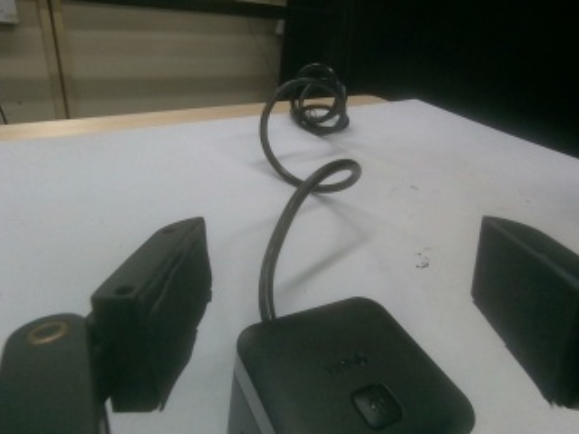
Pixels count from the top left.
Distance of the cube seen at [346, 375] from the lens?
(1) 119 millimeters (2) 267 millimeters (3) 178 millimeters
1
Distance of the spot at pixel [236, 207] from the lens?
(1) 310 millimeters (2) 482 millimeters
1
Distance of the spot at pixel [554, 123] from the lens?
(1) 285 millimeters (2) 488 millimeters (3) 836 millimeters (4) 1433 millimeters
3
Distance of the spot at pixel [547, 416] from the lens?
(1) 370 millimeters (2) 94 millimeters (3) 735 millimeters (4) 186 millimeters
4
Distance of the spot at pixel [341, 226] from the lens?
(1) 220 millimeters (2) 308 millimeters
2
Distance of the spot at pixel [574, 82] from the lens?
(1) 460 millimeters (2) 266 millimeters (3) 795 millimeters
3
what is distance of the spot at pixel [198, 234] to the camera
(1) 91 millimeters (2) 55 millimeters
1
How far back from the lens is the spot at pixel [221, 33]?
(1) 3252 millimeters (2) 804 millimeters (3) 1617 millimeters (4) 400 millimeters
3
